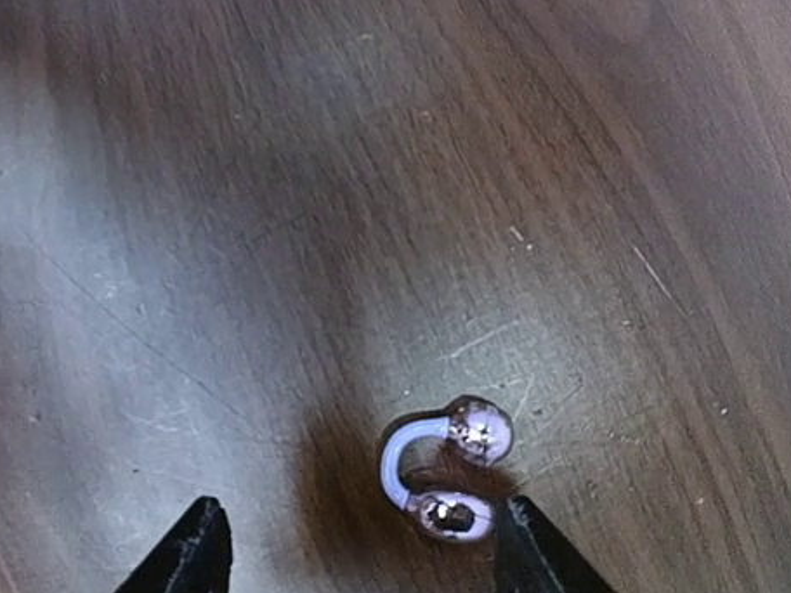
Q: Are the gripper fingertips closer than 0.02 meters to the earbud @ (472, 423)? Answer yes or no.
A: no
